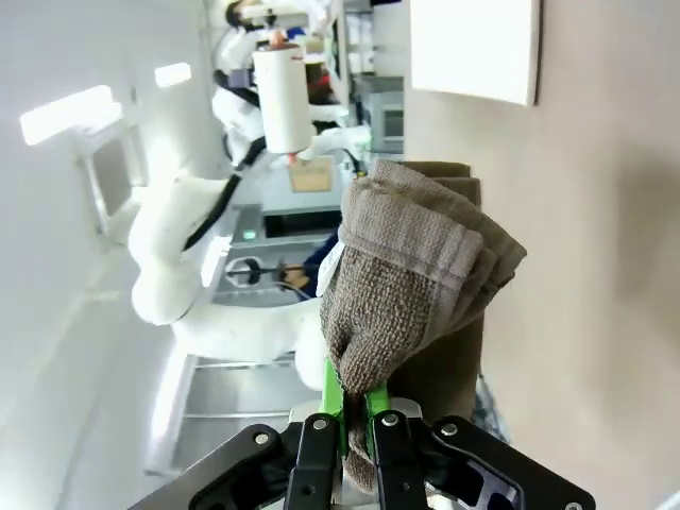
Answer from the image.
Q1. Estimate the camera's range to pixel (95,305).
Options: 223.9 centimeters | 454.7 centimeters
A1. 223.9 centimeters

Q2. Estimate the camera's range to pixel (582,480).
Options: 23.2 centimeters | 11.4 centimeters
A2. 23.2 centimeters

Q3. Estimate the camera's range to pixel (394,209).
Options: 11.2 centimeters | 38.7 centimeters | 20.8 centimeters
A3. 11.2 centimeters

Q4. Estimate the camera's range to pixel (167,30).
Options: 609.0 centimeters | 345.2 centimeters
A4. 345.2 centimeters

